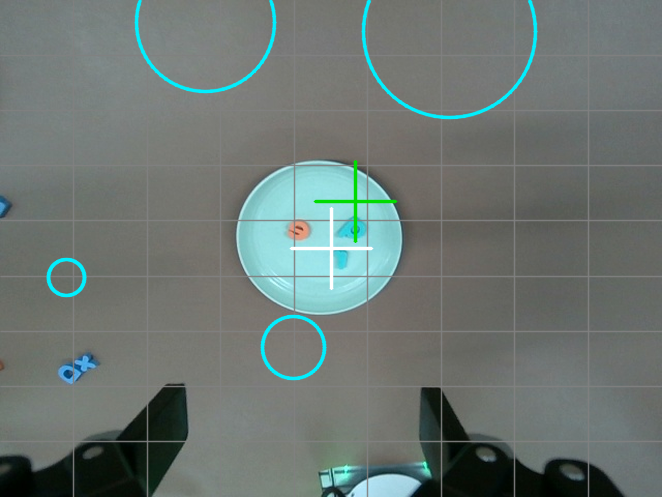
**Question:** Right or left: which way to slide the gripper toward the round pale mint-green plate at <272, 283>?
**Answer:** left

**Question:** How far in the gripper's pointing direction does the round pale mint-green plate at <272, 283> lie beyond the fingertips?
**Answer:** approximately 14.0 in

